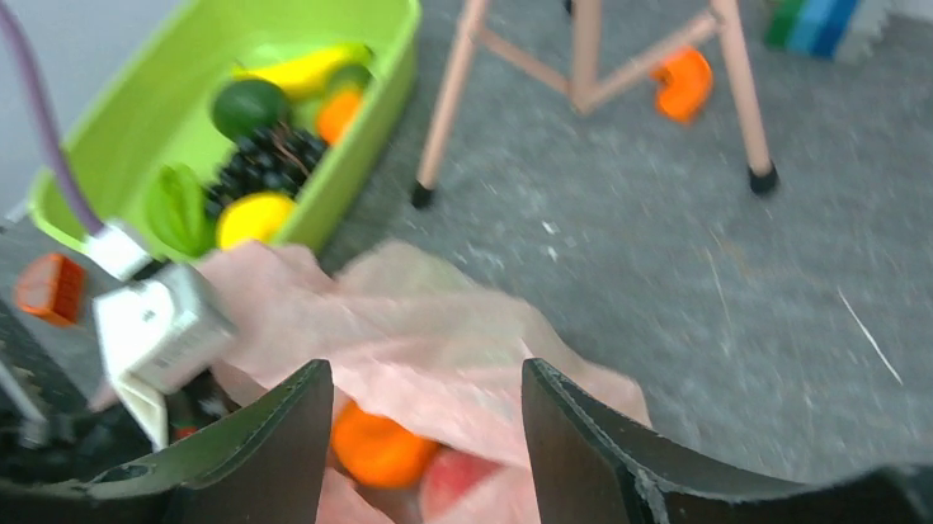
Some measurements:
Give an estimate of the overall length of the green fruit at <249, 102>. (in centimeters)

7.5 cm

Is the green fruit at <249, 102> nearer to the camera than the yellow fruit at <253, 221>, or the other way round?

the yellow fruit

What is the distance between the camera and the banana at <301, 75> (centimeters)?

55.4 cm

